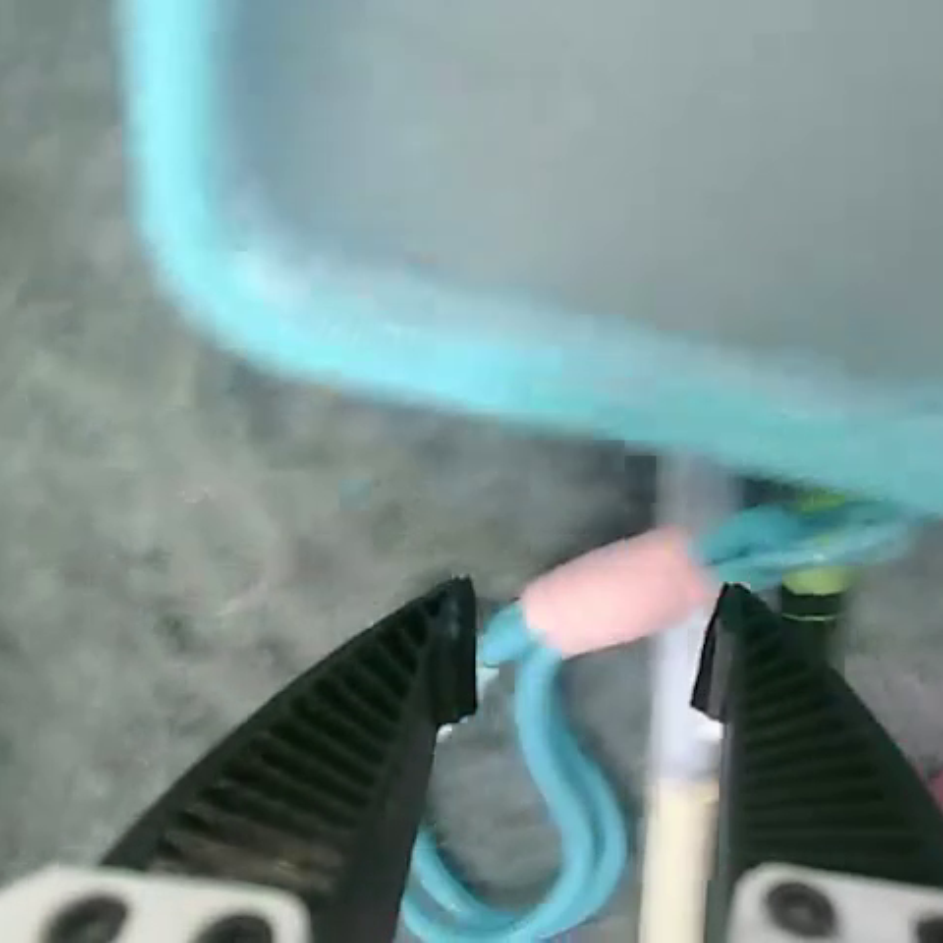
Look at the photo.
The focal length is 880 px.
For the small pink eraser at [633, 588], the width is 17 mm.
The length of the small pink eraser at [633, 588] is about 32 mm.
